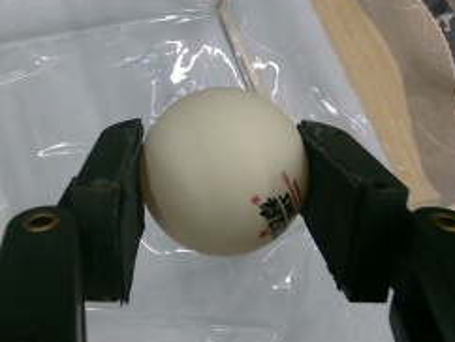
[request] Could you tell me whether the cream-white ping-pong ball would fit into a gap 2 in wide?
(A) Yes
(B) No
[reply] A
[request] Tell me the distance from the camera to the cream-white ping-pong ball.
(A) 6.5 in
(B) 3.1 in
[reply] B
